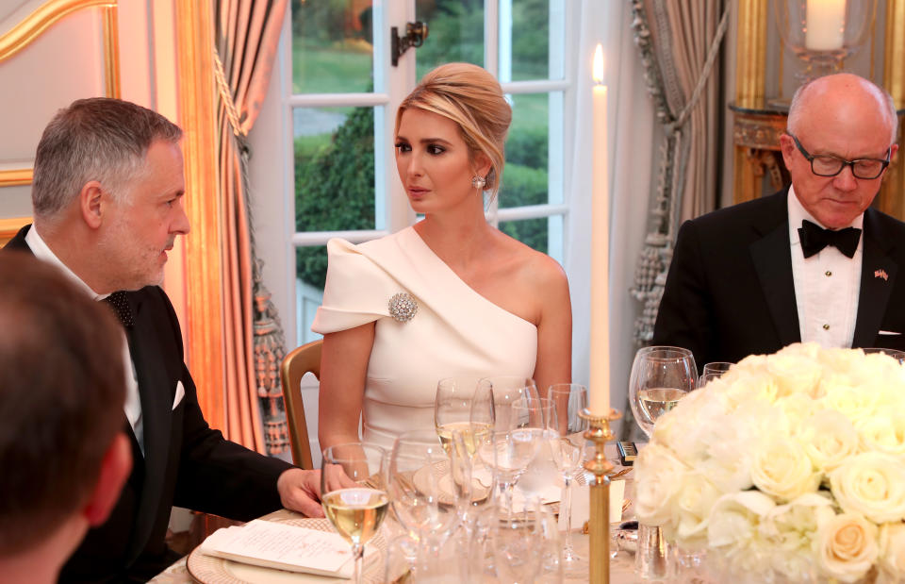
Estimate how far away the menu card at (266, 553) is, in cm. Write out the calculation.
Opposite edges: (204, 540), (353, 565)
Physical size ≈ 23.1 cm
Apparent size = sqrt((353 - 204)^2 + (565 - 540)^2) = 151 px
Focal length ≈ 1040 px
Depth = focal length * physical size / apparent size = 1040 * 23.1 / 151 = 159.1 cm
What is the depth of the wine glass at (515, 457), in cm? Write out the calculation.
Opposite edges: (525, 388), (516, 511)
Physical size ≈ 18.2 cm
Apparent size = sqrt((525 - 516)^2 + (511 - 388)^2) = 123 px
Depth = focal length * physical size / apparent size = 1040 * 18.2 / 123 = 153.9 cm
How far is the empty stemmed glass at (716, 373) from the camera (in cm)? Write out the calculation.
Opposite edges: (699, 383), (733, 363)
Physical size ≈ 6.8 cm
Apparent size = sqrt((733 - 699)^2 + (383 - 363)^2) = 39 px
Depth = focal length * physical size / apparent size = 1040 * 6.8 / 39 = 181.3 cm
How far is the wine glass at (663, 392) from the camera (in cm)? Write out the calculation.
Opposite edges: (648, 346), (648, 438)
Physical size ≈ 14.9 cm
Apparent size = 438 - 346 = 92 px
Depth = focal length * physical size / apparent size = 1040 * 14.9 / 92 = 168.4 cm
